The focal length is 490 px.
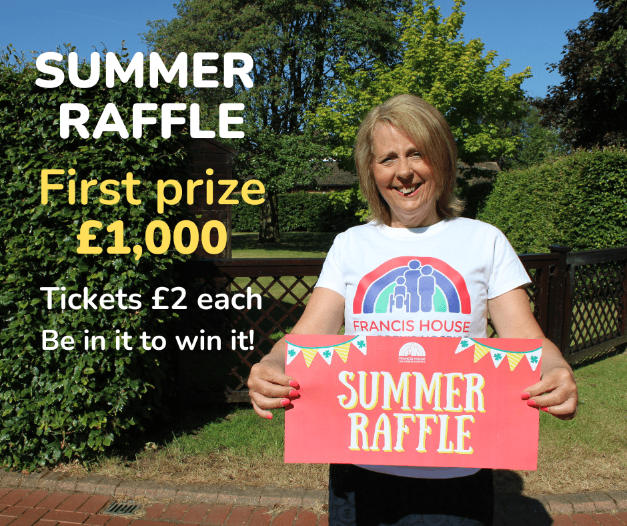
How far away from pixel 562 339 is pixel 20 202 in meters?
5.37

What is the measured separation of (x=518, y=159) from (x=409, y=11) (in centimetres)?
3661

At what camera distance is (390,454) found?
1.45 m

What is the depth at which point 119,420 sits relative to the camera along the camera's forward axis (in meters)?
3.48

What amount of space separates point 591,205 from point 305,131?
14.5 metres

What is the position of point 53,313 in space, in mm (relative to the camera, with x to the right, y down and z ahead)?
(-1747, 338, 3289)

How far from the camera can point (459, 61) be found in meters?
16.7

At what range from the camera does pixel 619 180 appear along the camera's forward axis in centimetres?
934

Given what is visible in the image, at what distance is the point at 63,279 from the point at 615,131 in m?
21.4

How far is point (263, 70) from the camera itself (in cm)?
2428

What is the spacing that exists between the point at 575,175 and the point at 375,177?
9.81 metres

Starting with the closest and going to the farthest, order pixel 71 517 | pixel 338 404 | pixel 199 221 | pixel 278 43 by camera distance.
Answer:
pixel 338 404, pixel 71 517, pixel 199 221, pixel 278 43

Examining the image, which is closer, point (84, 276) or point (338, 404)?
point (338, 404)

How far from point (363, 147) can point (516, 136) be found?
18690 mm

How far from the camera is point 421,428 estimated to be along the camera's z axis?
57.1 inches

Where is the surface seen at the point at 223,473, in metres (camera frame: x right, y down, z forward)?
(-0.64, 1.48, 3.46)

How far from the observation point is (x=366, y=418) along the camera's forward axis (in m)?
1.46

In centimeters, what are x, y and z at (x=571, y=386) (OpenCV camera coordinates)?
(68, 33, 130)

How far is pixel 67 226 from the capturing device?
128 inches

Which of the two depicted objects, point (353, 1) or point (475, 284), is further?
point (353, 1)

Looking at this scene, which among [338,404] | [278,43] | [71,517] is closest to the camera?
[338,404]

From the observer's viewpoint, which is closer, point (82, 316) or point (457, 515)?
point (457, 515)

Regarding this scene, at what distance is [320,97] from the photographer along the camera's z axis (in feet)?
81.0
